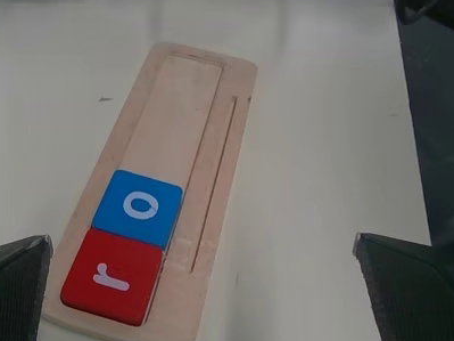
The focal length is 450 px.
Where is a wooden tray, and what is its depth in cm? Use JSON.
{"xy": [201, 105], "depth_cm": 20.6}
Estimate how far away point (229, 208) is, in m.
0.179
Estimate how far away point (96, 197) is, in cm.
16.7
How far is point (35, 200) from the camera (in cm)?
17.4
